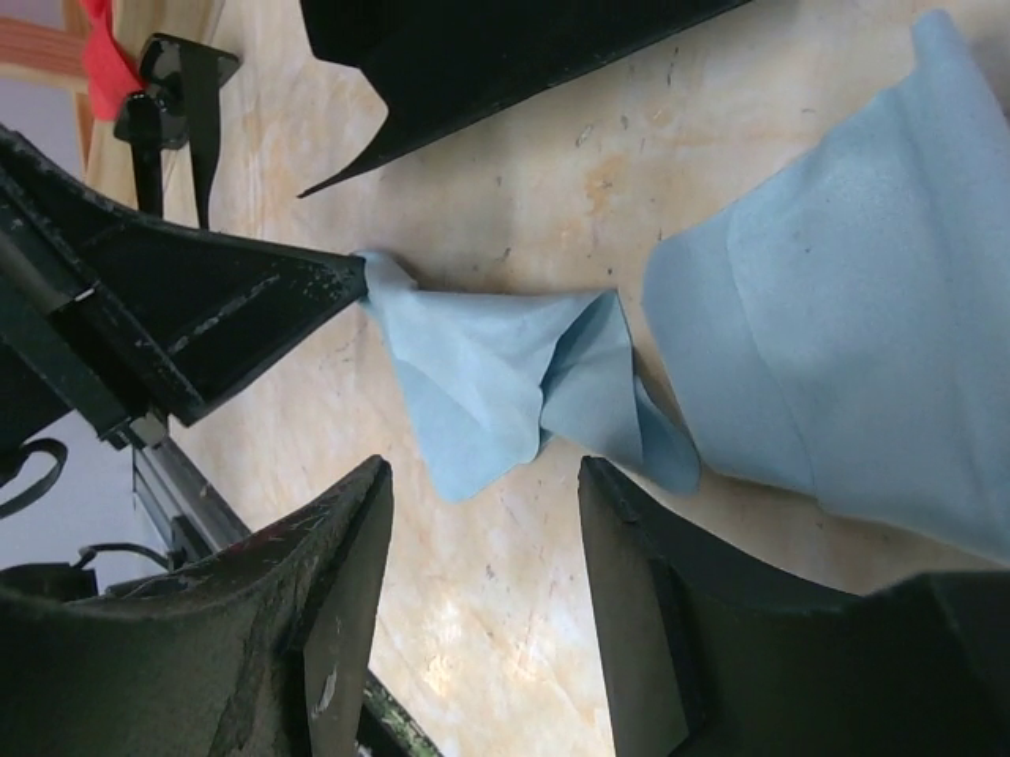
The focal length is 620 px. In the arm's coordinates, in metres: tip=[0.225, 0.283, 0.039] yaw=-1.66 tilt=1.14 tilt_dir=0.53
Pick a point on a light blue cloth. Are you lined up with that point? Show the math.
Light blue cloth: pixel (499, 371)
Spot straight below the gripper: (579, 455)
Offset right in the image ≈ -0.019 m
Offset up in the image ≈ 0.023 m
Image right, in the arm's axes = (cos(yaw), sin(yaw)) = (cos(-1.66), sin(-1.66)) = (-0.089, -0.996)
Image up, in the arm's axes = (-sin(yaw), cos(yaw)) = (0.996, -0.089)
Move = offset right × image right + offset up × image up = -0.019 × (-0.089, -0.996) + 0.023 × (0.996, -0.089) = (0.025, 0.017) m
Target = tip + move = (0.225, 0.283) + (0.025, 0.017) = (0.250, 0.300) m
Length of the move = √(0.025² + 0.017²) = 0.030 m
Lined up (within 0.02 m)? 0.030 ≥ 0.02, so no
